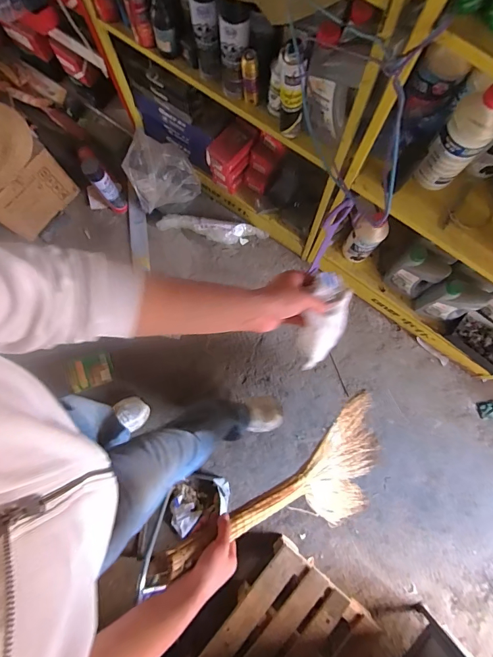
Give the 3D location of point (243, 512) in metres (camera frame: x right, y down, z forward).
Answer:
(-0.004, 0.308, 0.624)

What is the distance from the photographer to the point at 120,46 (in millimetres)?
1040

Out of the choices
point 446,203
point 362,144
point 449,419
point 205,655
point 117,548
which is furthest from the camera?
point 449,419

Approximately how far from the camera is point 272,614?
3.755 feet

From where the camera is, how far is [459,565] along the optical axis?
118.0 centimetres

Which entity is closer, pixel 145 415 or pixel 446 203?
pixel 446 203

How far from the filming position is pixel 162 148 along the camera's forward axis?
1.356 metres

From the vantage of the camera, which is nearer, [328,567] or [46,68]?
[328,567]

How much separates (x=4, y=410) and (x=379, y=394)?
49.81 inches

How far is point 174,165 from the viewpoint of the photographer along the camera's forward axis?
132.1 centimetres

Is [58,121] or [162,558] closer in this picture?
[162,558]

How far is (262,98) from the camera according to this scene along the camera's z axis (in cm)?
90.3

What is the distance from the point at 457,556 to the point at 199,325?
128.8cm

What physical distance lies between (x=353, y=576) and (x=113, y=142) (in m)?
1.822

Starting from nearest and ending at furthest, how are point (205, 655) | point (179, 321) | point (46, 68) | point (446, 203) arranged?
point (179, 321), point (446, 203), point (205, 655), point (46, 68)

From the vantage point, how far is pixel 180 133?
127.3 cm

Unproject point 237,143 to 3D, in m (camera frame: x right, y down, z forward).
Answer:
(-0.029, -0.598, 1.199)

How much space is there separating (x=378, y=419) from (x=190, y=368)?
2.317 feet

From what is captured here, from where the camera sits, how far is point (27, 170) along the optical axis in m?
1.259

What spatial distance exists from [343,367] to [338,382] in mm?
58

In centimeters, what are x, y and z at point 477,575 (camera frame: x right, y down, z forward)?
(73.5, 78.5, 116.4)

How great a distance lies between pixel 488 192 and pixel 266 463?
104.8 cm

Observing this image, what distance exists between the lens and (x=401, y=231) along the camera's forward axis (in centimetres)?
118.9
